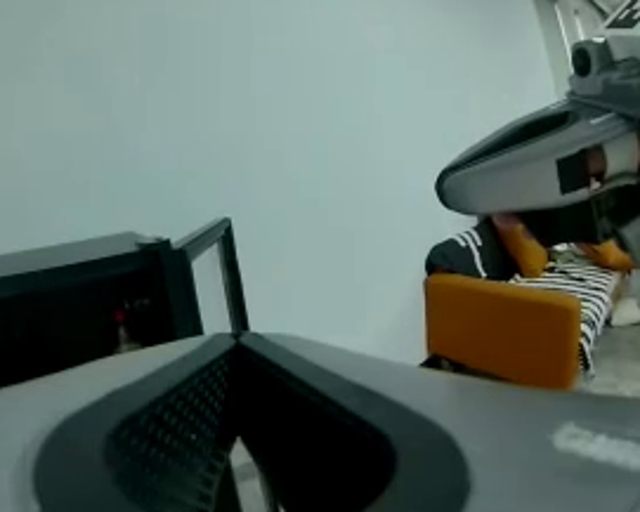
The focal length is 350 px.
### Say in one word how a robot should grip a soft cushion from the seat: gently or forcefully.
Gently

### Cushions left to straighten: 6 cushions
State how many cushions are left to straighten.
There are 6 cushions left to straighten.

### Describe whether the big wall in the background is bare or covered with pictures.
Bare and plain

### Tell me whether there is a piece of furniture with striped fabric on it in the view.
Yes, there is a piece of furniture with black-and-white striped fabric on the right.

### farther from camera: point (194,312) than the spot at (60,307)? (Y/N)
N

